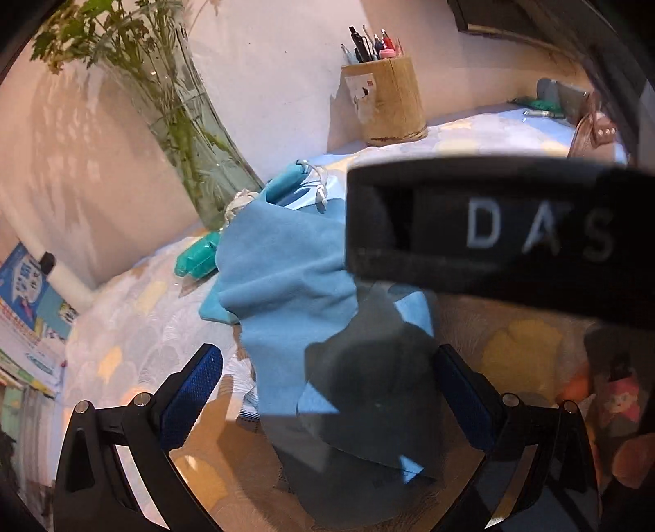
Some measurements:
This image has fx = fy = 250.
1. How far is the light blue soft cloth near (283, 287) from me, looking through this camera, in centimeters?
10.3
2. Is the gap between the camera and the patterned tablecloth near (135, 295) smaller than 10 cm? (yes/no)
No
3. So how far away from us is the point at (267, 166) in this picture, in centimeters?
32.8
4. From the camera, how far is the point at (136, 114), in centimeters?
20.8
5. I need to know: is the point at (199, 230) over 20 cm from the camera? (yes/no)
Yes
